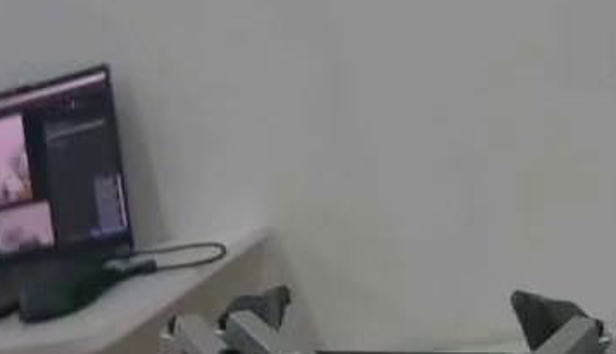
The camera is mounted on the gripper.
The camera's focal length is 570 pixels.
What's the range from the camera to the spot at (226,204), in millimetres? Somewhere near 819 mm.
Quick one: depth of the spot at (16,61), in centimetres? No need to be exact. That's 91 cm.
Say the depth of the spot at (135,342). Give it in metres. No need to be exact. Roughly 0.90 m.
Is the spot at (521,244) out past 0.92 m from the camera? no
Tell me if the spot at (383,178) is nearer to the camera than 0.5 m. no
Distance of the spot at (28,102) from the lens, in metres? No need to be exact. 0.88 m, roughly.
